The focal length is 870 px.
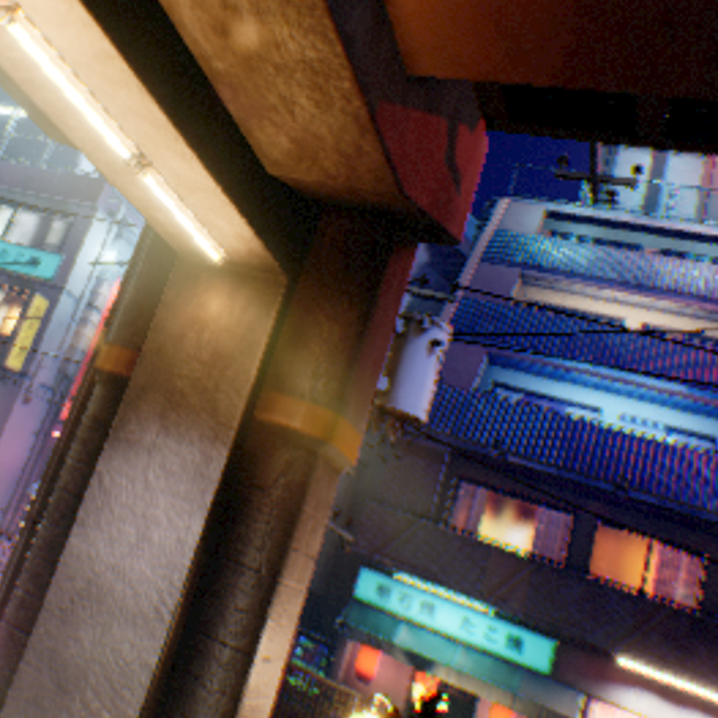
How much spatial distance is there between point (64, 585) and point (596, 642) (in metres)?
13.6

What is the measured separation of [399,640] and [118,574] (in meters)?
13.0

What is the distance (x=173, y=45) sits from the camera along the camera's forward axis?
268 inches

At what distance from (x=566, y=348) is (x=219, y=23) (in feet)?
63.8

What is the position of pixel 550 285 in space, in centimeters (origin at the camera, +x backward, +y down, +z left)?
(-2823, -245, -540)

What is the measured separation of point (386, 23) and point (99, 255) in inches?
902

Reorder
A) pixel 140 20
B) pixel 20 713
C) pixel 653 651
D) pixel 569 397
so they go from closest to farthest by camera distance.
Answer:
1. pixel 140 20
2. pixel 20 713
3. pixel 653 651
4. pixel 569 397

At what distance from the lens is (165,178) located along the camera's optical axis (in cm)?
839

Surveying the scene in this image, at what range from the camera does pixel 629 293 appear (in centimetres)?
2672

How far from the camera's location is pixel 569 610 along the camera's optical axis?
821 inches

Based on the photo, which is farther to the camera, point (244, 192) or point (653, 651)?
point (653, 651)

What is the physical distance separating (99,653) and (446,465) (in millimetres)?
14752

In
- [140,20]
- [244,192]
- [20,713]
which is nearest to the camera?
[140,20]

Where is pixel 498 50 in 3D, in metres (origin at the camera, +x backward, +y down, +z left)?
(-7.48, -2.63, -1.13)

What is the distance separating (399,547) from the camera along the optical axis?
21818 mm

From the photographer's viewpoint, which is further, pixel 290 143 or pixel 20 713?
pixel 20 713

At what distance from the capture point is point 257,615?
387 inches

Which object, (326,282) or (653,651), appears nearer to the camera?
(326,282)

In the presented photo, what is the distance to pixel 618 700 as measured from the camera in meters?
21.3

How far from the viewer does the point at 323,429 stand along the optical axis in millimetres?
10232

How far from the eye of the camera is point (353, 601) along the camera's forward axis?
22.6 m

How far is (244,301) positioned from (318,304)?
0.87 meters

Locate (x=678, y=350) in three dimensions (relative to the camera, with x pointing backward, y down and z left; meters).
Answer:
(-24.84, -0.50, -7.69)
